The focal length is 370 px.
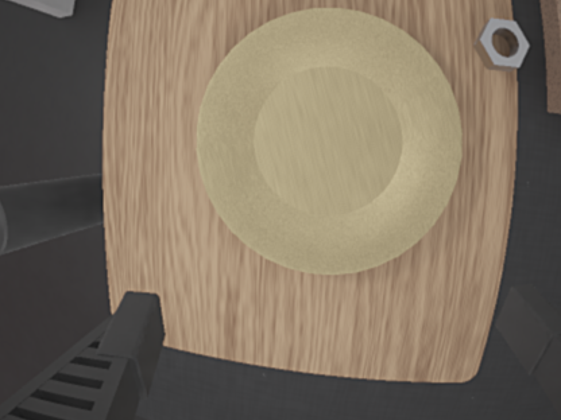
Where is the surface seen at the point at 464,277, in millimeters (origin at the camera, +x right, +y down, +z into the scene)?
(158, 60, 293)

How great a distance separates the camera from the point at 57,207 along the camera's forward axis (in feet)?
1.53

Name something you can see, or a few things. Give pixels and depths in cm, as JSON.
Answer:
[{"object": "nut", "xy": [511, 39], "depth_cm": 24.3}, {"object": "plate", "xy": [329, 140], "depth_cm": 29.5}]

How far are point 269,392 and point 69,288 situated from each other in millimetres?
1387

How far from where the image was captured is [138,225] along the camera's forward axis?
349mm

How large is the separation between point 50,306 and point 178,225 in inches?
60.28

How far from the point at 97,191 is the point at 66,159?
36.78 inches

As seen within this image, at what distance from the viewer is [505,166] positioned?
0.27 meters

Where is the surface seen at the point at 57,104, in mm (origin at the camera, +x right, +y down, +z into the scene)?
(-896, -419, 1276)

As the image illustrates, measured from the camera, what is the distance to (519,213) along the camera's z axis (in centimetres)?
27.6

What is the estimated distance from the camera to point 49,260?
1408mm

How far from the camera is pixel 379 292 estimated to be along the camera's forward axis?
1.019ft

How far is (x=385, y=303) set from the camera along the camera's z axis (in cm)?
31.1

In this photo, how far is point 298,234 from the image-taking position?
1.003 ft

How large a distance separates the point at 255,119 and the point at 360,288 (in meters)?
0.17
